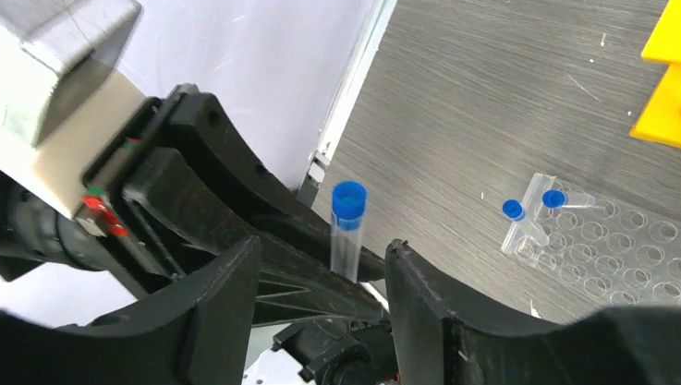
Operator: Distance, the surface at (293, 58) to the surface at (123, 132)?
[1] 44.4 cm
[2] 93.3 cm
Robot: 1
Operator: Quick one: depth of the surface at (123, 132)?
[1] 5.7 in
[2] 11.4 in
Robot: 1
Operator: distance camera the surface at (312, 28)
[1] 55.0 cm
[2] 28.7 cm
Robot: 1
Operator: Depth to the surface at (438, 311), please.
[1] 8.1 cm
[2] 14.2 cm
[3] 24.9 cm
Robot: 1
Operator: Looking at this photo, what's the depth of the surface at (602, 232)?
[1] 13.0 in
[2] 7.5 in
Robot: 1
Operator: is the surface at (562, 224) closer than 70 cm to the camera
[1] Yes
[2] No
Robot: 1
